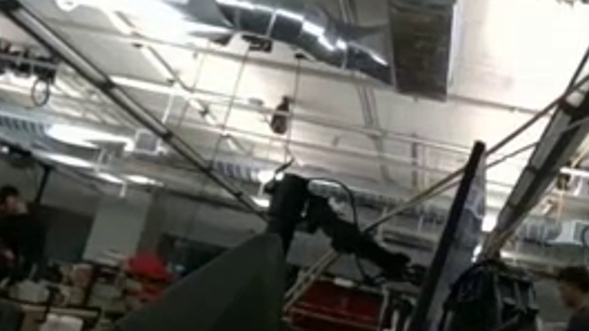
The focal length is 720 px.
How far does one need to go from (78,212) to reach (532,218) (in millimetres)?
2957

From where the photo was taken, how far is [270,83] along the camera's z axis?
191.60 inches

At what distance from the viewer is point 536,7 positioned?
306.4 cm

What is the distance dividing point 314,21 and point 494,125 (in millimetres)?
1695

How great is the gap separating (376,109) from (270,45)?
1.241 m

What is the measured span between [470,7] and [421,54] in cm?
31.5

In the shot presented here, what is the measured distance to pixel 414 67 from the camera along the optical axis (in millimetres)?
3399

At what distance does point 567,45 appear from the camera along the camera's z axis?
3.280m

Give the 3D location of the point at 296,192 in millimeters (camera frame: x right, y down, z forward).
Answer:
(7, 41, 1150)

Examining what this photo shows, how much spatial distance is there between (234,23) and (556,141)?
154.8cm

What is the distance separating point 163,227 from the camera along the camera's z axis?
15.964 feet

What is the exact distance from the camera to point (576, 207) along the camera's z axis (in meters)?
4.554

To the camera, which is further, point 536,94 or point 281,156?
point 281,156

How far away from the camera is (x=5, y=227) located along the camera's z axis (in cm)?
398.8

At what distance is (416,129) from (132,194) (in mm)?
1951

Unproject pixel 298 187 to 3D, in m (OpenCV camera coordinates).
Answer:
(0.011, 0.034, 1.153)

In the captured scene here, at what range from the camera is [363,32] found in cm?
345.7

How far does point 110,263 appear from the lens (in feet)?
15.360

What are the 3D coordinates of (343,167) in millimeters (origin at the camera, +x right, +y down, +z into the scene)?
(363, 13, 5168)
